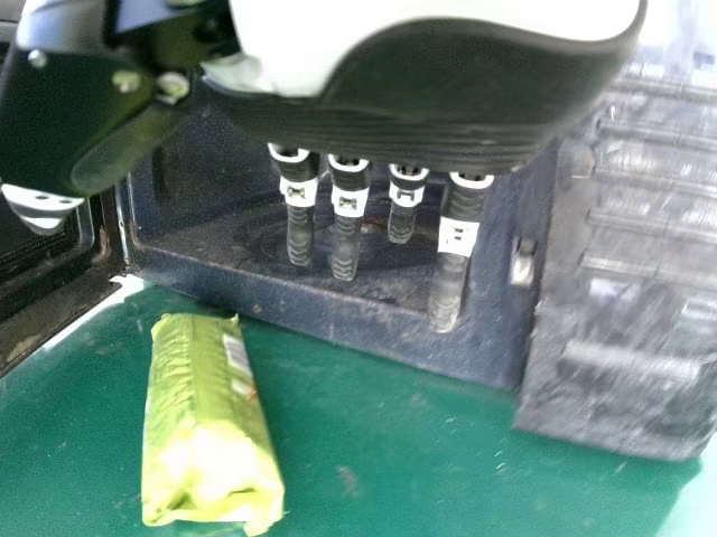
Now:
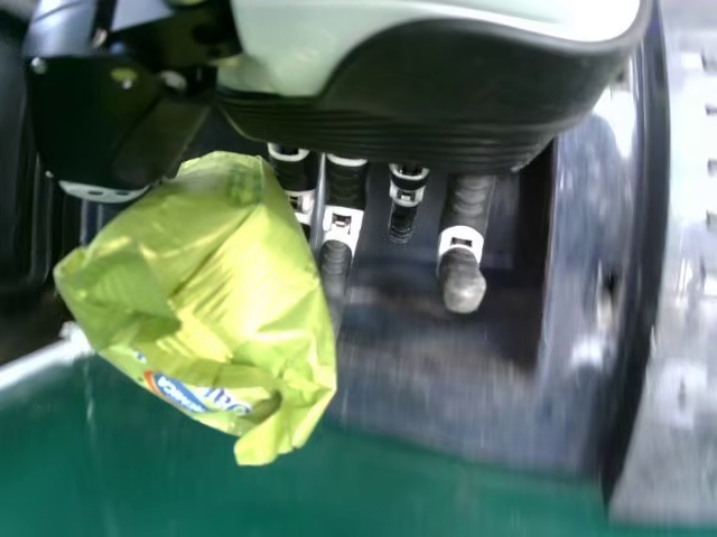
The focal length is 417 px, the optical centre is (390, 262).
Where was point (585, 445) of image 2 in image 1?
[506, 370]
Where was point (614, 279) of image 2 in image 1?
[527, 248]
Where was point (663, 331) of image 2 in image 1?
[552, 297]
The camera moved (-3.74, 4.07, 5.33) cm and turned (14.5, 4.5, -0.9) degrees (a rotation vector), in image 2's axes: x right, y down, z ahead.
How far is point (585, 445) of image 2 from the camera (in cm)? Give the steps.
Match in image 1: (506, 370)
Lens distortion: too large to triangulate
Depth by eye: about 16.4 cm
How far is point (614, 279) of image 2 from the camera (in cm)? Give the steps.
Match in image 1: (527, 248)
Lens distortion: too large to triangulate
Depth by eye: about 15.7 cm
